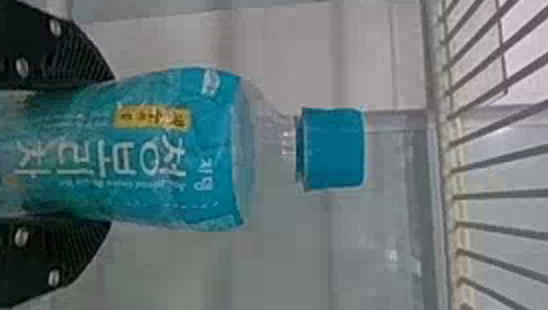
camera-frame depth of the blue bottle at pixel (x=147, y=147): 14cm
